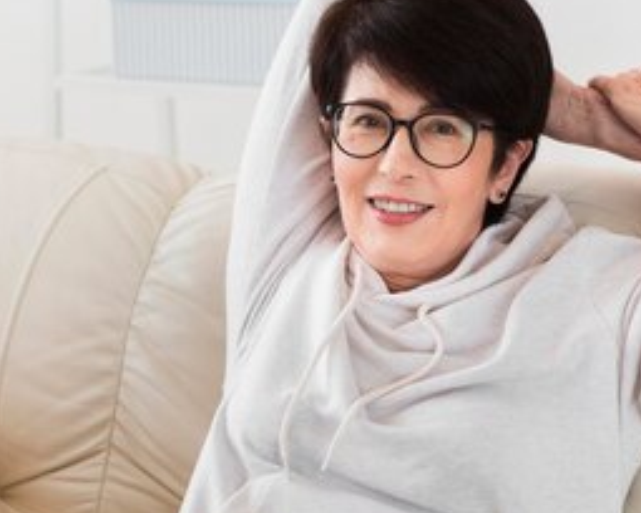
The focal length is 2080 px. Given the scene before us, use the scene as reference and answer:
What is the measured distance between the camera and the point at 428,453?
5.71ft

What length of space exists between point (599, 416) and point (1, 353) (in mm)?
680

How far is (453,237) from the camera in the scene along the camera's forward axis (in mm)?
1847

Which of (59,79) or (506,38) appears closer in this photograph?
(506,38)

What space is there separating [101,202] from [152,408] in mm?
237

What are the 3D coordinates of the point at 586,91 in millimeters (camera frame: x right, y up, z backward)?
(252, 156, -1955)

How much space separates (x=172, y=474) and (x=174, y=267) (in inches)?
8.2

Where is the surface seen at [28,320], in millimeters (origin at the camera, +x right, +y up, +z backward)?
(-296, -65, -2123)

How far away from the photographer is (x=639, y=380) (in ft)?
5.76

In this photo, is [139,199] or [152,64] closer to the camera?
[139,199]

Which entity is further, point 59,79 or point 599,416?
point 59,79

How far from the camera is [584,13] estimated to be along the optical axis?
3299mm

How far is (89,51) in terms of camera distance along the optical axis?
3.77 meters

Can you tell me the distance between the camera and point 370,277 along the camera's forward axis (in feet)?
6.13

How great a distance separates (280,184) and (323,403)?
257 millimetres

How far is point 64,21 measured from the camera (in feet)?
12.4

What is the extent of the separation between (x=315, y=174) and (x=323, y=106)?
72 mm

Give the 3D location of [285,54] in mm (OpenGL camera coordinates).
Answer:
(-33, 191, -1957)

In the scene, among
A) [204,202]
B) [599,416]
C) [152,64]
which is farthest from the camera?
[152,64]

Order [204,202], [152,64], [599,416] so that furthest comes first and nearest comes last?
1. [152,64]
2. [204,202]
3. [599,416]

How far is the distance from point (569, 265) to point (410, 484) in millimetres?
238

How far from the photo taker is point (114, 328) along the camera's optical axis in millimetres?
2099

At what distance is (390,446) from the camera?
1.75 meters
